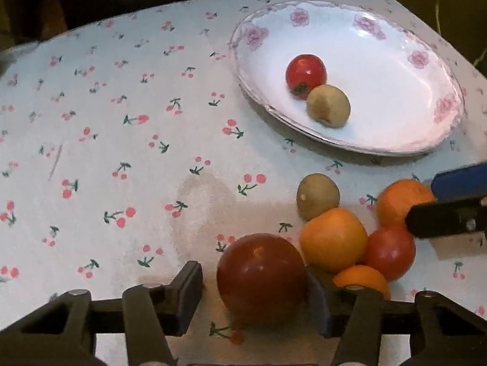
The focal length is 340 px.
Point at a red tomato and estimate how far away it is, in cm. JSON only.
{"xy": [306, 73], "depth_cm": 22.2}
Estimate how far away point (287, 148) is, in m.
0.221
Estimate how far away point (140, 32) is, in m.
0.288
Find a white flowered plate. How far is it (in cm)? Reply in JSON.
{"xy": [426, 129], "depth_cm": 22.2}
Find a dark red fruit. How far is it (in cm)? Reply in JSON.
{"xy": [260, 277], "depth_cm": 13.3}
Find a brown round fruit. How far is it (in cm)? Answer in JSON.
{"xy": [327, 104], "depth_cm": 20.9}
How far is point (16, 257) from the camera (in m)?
0.159
